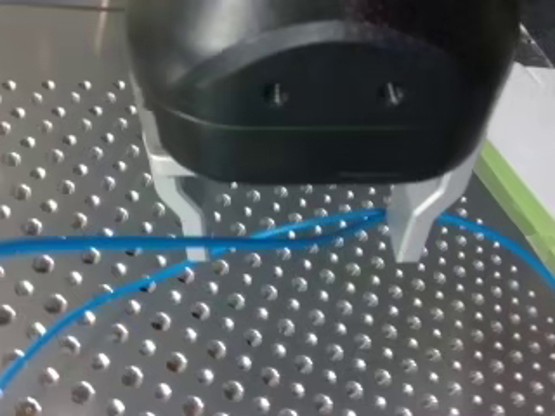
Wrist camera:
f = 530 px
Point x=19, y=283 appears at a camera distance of 219mm.
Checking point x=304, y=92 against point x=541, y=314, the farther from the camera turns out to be point x=541, y=314.
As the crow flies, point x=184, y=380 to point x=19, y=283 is 81mm.
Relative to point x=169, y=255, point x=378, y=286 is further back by 49mm.
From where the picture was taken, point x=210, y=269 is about 263mm away.
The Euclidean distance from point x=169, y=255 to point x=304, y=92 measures 192mm.
